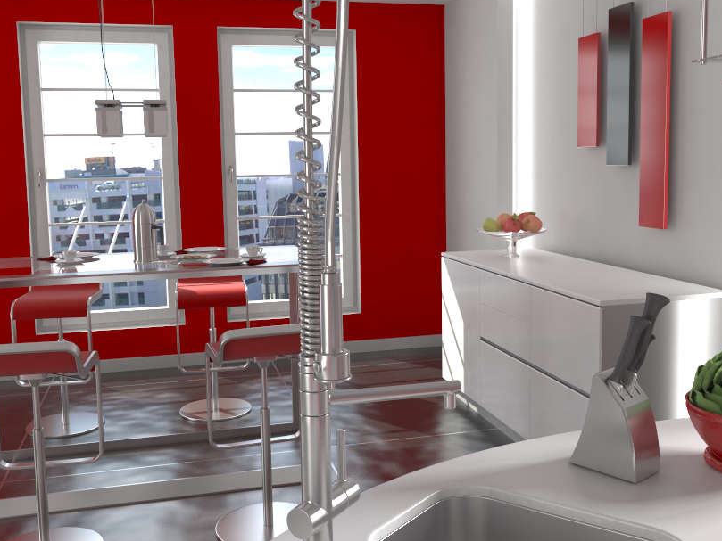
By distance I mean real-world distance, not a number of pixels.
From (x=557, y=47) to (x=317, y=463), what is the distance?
4158mm

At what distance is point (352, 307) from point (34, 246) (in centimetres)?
234

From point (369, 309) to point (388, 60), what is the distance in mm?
1873

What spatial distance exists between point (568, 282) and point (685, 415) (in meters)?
0.74

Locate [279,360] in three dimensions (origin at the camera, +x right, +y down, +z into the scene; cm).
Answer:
(-60, 66, 583)

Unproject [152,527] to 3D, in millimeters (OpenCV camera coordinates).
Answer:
(-835, 1027, 3206)

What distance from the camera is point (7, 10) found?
5.14m

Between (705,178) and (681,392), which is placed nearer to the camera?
(681,392)

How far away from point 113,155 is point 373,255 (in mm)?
2005

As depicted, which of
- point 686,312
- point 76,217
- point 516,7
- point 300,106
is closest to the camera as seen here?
point 300,106

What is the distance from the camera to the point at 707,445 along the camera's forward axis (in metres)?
1.55

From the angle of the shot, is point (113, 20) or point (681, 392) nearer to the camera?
point (681, 392)

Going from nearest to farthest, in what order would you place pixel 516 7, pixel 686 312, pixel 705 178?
1. pixel 686 312
2. pixel 705 178
3. pixel 516 7

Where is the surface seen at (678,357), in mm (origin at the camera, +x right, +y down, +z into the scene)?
(1296, 356, 3238)

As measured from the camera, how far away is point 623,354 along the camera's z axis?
4.50 ft

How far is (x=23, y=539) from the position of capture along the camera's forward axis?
10.2ft

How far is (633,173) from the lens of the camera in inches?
158

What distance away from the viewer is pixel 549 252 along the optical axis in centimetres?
473

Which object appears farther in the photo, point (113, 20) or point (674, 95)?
point (113, 20)

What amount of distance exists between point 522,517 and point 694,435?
19.2 inches

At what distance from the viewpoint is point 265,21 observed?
555cm

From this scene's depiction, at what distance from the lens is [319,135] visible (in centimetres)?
588

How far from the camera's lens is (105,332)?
5.56 metres
